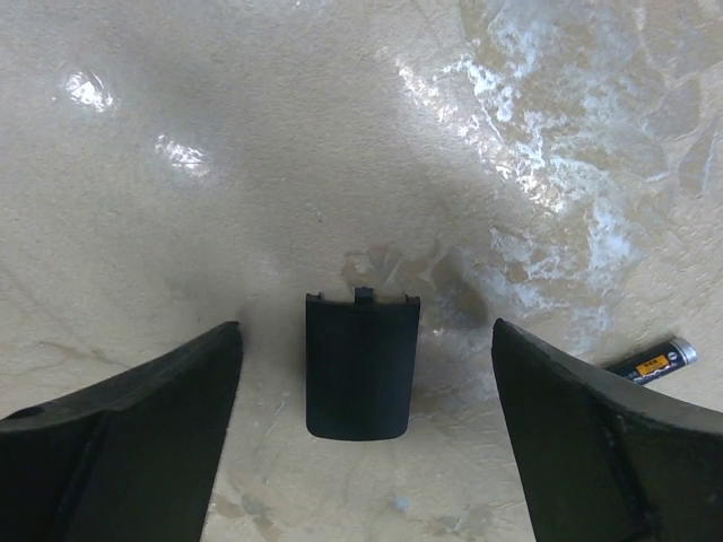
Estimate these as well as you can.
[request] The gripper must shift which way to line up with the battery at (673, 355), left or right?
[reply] right
